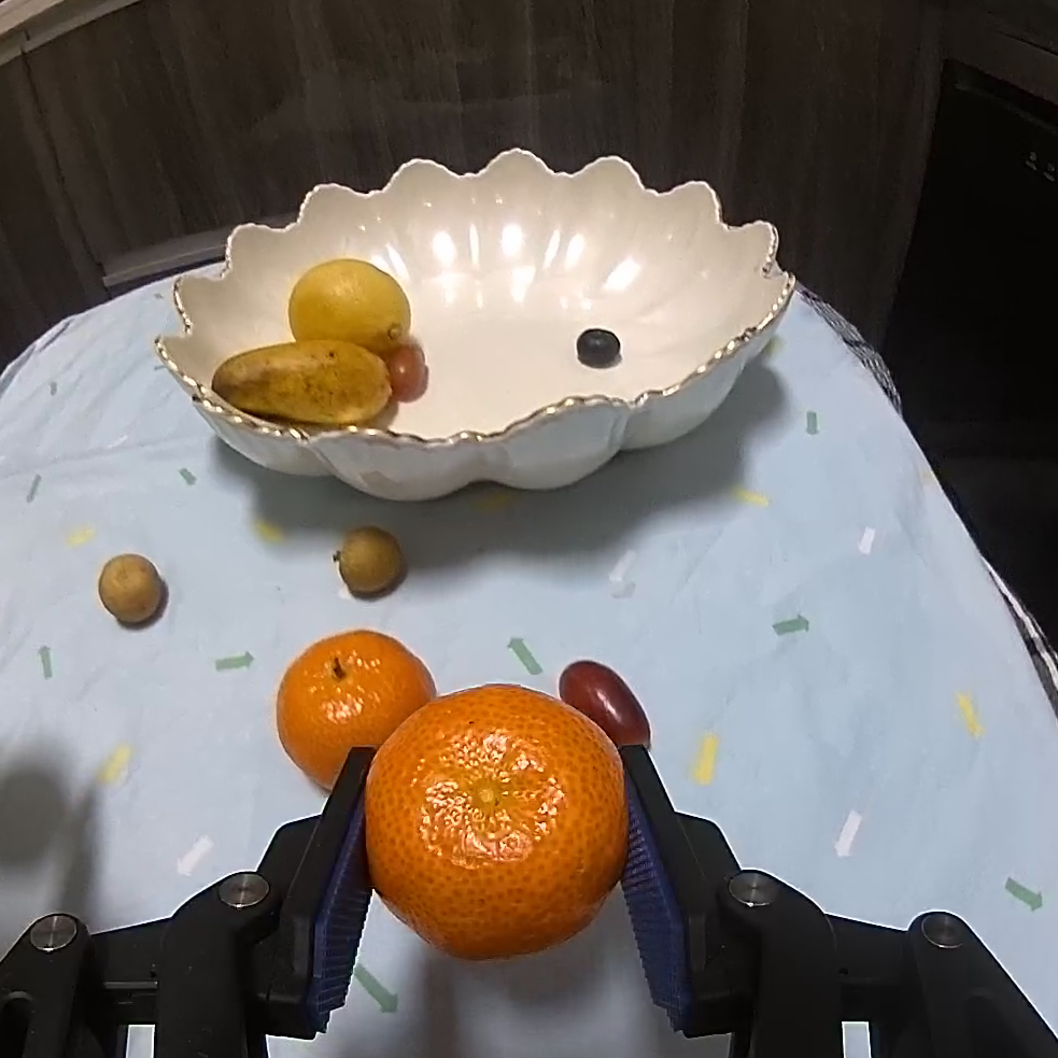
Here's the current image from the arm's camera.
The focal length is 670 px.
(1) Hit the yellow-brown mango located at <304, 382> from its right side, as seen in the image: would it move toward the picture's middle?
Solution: No.
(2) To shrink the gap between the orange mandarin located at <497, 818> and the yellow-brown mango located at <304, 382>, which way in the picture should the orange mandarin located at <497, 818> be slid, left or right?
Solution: Left.
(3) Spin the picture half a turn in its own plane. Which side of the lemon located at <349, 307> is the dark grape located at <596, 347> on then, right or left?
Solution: Left.
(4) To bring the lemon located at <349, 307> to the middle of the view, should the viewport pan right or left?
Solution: Left.
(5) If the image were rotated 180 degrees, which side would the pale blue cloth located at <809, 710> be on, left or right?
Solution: Left.
